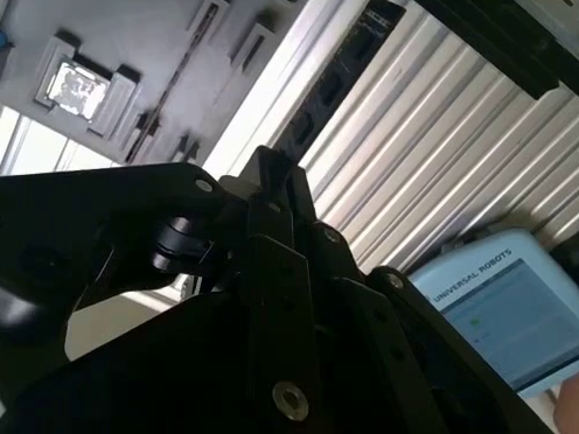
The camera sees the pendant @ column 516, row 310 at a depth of 0.45m.
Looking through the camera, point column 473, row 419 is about 0.09m away.
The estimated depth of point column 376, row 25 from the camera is 0.13m.
